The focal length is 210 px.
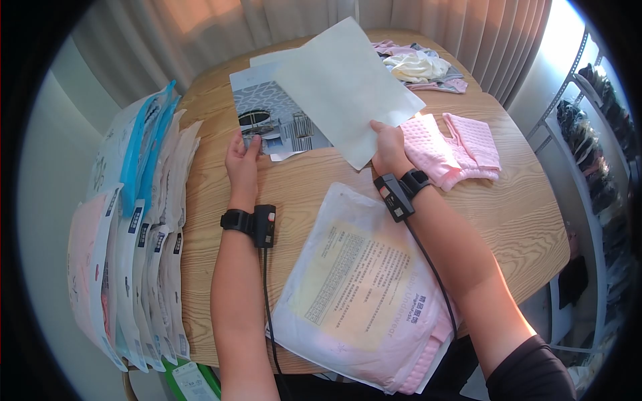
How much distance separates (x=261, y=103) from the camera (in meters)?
0.327

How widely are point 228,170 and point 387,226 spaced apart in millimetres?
299

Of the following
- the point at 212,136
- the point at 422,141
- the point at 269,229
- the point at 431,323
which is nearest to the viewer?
the point at 431,323

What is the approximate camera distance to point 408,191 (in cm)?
29.3

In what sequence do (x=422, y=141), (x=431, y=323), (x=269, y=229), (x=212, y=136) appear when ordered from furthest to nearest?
(x=212, y=136), (x=422, y=141), (x=269, y=229), (x=431, y=323)

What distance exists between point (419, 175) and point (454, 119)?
24.4 cm

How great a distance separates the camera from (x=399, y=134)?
1.077ft

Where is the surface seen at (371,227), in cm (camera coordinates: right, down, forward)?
(6.4, 3.2, 32.8)

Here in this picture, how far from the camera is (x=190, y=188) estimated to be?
42.0cm

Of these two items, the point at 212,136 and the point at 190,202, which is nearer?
the point at 190,202

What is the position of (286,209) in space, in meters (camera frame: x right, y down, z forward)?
(-0.084, 0.002, 0.372)

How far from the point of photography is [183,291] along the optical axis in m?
0.327

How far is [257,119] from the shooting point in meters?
0.340

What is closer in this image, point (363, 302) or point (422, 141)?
point (363, 302)

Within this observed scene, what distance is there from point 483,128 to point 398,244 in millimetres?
385

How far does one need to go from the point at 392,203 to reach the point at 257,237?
210mm

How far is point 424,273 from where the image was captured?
0.285 meters

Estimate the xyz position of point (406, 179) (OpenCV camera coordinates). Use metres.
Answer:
(0.115, -0.045, 0.299)

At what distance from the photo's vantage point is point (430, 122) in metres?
0.387

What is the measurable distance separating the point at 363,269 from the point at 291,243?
0.431ft

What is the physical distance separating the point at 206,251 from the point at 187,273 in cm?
7.6

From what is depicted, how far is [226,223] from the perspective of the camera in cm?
31.1

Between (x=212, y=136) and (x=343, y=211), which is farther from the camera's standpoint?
(x=212, y=136)
